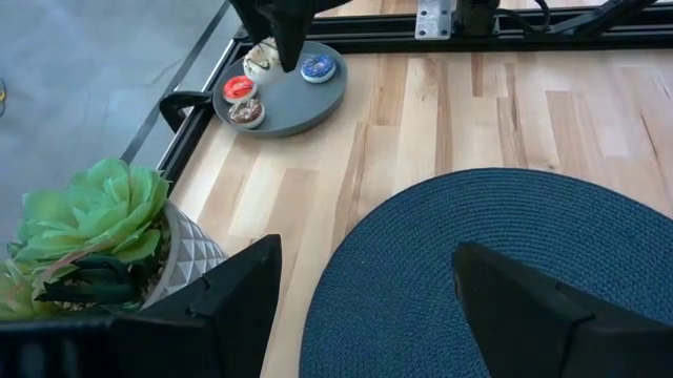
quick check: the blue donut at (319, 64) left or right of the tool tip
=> Relative to the end effector, the blue donut at (319, 64) falls on the left.
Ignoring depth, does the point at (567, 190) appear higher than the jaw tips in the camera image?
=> Yes.
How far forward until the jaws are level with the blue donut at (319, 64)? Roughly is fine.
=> The along-axis distance from the fingertips to the blue donut at (319, 64) works out to 43 cm.
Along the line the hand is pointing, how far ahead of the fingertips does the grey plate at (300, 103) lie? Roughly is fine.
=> The grey plate at (300, 103) lies ahead of the gripper tips, along the gripper axis, by 39 cm.
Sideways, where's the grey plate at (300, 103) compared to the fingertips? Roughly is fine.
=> Centering the tool tip on the grey plate at (300, 103) calls for a sideways translation of 7 cm left.
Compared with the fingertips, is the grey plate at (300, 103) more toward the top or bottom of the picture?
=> The grey plate at (300, 103) is nearer the top of the picture than the fingertips.
